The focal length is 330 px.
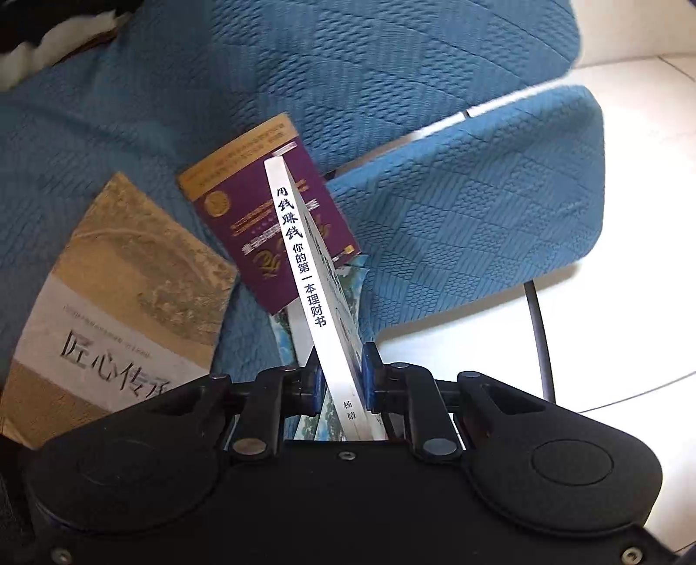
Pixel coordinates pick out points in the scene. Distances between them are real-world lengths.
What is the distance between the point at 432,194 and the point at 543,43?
27.2 centimetres

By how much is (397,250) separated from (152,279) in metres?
0.393

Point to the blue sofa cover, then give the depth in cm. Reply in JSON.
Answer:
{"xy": [457, 217], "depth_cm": 47.8}

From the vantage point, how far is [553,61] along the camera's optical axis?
0.947 ft

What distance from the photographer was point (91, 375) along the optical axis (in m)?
0.204

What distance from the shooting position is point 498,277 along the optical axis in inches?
23.14

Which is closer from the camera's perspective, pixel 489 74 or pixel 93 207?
pixel 93 207

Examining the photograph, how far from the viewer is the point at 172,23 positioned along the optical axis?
0.256 meters

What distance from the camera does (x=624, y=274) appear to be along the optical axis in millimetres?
524

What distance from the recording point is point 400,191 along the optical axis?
434mm

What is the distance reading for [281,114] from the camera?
363mm

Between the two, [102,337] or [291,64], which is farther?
[291,64]

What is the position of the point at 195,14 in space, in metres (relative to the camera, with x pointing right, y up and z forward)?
(-0.170, 0.298, 0.256)

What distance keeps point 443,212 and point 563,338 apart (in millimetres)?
388

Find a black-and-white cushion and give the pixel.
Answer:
(52, 31)

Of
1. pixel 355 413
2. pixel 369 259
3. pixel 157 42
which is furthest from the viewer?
pixel 369 259

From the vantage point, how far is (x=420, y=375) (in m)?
0.097

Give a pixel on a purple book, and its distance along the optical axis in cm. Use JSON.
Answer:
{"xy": [260, 226], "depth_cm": 39.3}

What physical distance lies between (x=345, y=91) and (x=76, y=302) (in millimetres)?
361

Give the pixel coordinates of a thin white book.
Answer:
[300,278]

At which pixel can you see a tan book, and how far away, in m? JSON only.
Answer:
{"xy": [130, 296], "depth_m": 0.250}

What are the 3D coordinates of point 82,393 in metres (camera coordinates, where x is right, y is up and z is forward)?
(-0.214, -0.095, 0.194)
